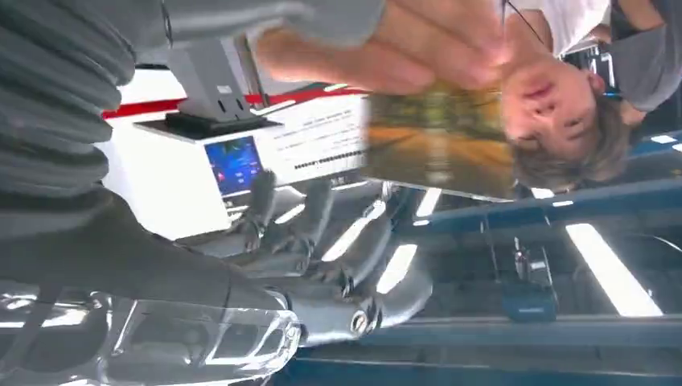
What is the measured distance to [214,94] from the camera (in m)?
1.573

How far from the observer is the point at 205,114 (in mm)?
1539

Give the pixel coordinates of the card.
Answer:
(439, 141)

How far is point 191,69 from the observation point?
1524mm
